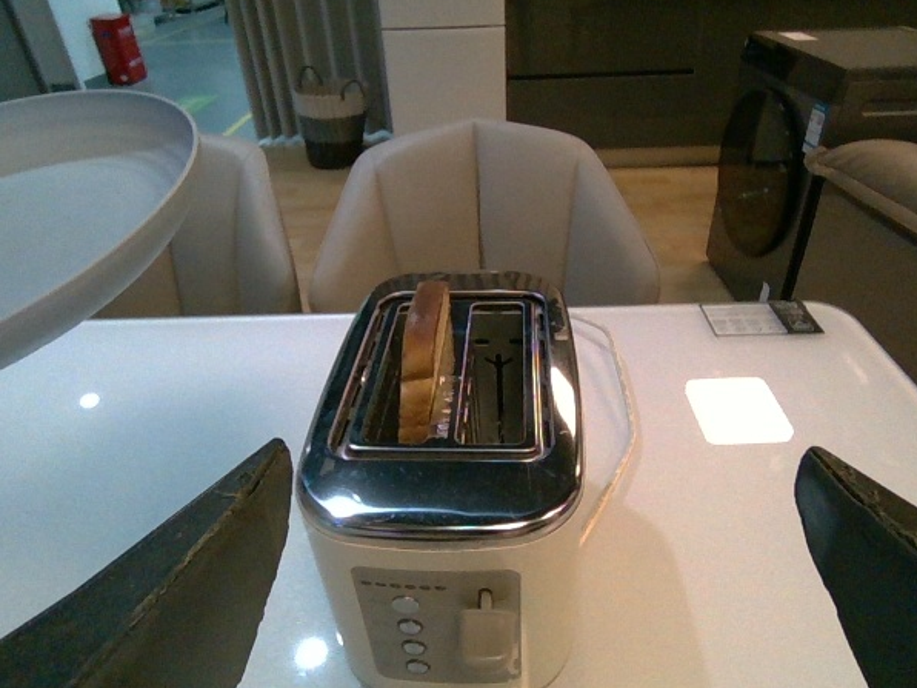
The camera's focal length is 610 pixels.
Relative distance to fingertips: is the toaster at (439, 490) or the bread at (426, 354) closer?
Answer:
The toaster
